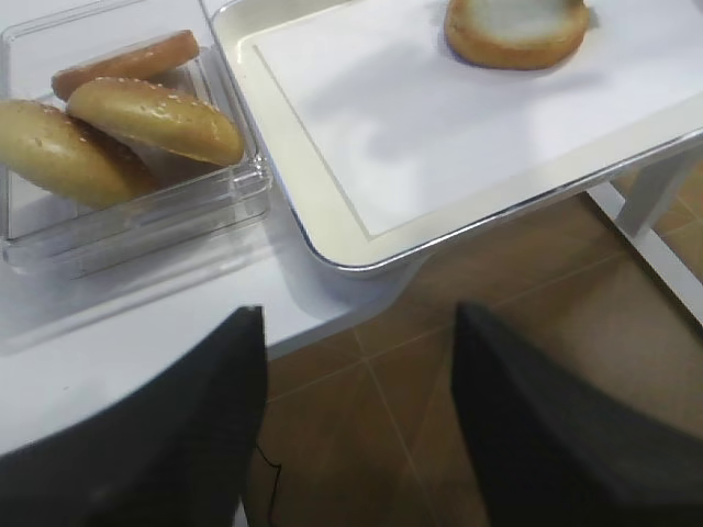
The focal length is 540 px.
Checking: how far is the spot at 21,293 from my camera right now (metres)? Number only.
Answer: 0.305
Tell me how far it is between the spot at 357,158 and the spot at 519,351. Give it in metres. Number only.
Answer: 0.248
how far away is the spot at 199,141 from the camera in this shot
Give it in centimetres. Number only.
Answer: 26.8
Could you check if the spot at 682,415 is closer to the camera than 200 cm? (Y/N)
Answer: Y
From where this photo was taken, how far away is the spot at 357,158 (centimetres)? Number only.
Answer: 33.1
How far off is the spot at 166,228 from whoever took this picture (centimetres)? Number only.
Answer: 29.1
